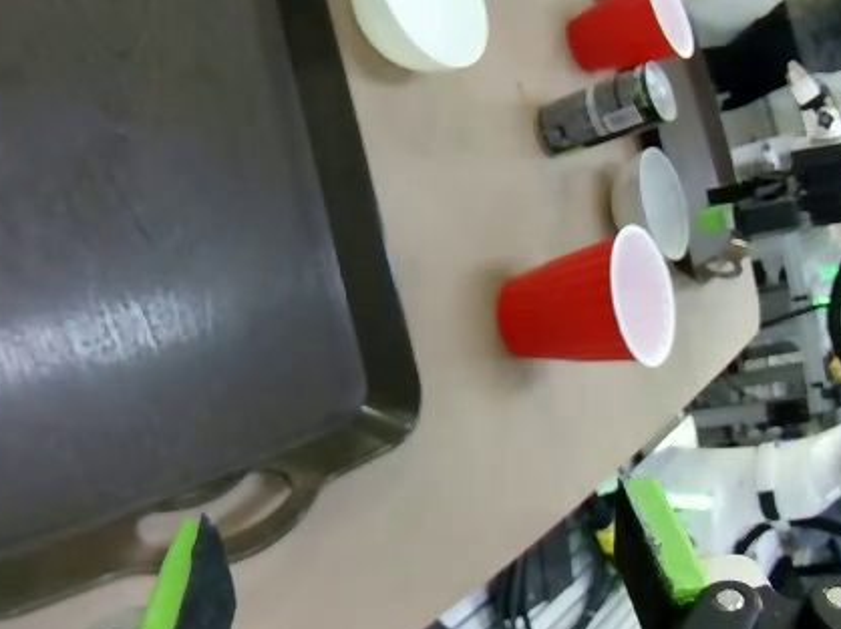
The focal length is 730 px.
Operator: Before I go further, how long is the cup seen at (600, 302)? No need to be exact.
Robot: I'd say 124 millimeters.
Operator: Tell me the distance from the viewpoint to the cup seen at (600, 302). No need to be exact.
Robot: Its depth is about 455 millimeters.
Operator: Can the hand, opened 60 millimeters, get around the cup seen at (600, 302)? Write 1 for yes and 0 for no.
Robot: 0
